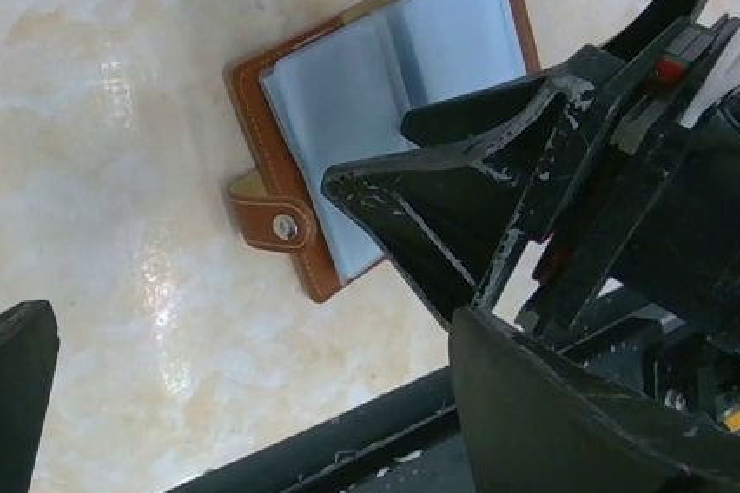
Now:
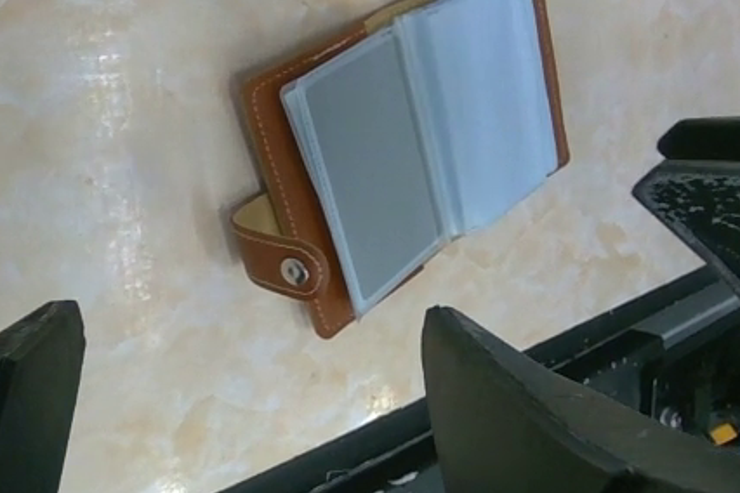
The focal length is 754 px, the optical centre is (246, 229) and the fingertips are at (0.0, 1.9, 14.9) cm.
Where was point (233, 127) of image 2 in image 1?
[224, 120]
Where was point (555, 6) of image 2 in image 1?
out of view
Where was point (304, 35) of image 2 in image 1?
[285, 37]
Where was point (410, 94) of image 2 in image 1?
[388, 80]
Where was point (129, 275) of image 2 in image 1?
[136, 258]
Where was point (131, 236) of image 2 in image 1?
[137, 223]
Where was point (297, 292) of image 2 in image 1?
[289, 246]
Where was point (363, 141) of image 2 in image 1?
[344, 123]
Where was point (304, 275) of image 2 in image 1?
[294, 229]
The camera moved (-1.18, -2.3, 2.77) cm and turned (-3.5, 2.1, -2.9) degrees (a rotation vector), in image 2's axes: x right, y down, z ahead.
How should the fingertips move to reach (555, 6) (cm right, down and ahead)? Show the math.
Same point in image 1: out of view, so can't triangulate
Depth by eye ≈ 33.1 cm
Right of the camera ≈ 13.7 cm
Down from the camera ≈ -9.9 cm
Offset = (right, down, depth) - fingertips = (13.7, -9.9, 33.1) - (0.0, 1.9, 14.9) = (13.7, -11.8, 18.2) cm
If I closed now, would that point be between the fingertips? no
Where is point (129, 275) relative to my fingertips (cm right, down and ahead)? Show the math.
Same point in image 1: (136, 258)
Lens distortion: small
Corrected for the turn = (136, 258) rotated by (3.5, -2.1, 2.9) degrees = (107, 206)
Disparity in y = 206 - 275 = -69 px
Pixels from centre = 206 - 229 = -23 px
Depth = (focal length * move down - pixels from centre * move ahead) / disparity = (754 * (-2.3) - (-23) * 2.77) / (-69) = (-1734.2 - (-63.71)) / (-69) = -1670.49 / (-69) = 24.2 cm
Right of the camera = (x - centre x) * depth / focal length = (129 - 246) * 24.2 / 754 = -3.8 cm
Down from the camera = (y - centre y) * depth / focal length = (275 - 229) * 24.2 / 754 = 1.5 cm
Offset = (right, down, depth) - fingertips = (-3.8, 1.5, 24.2) - (0.0, 1.9, 14.9) = (-3.8, -0.4, 9.3) cm
If I closed now, would that point be between the fingertips? no
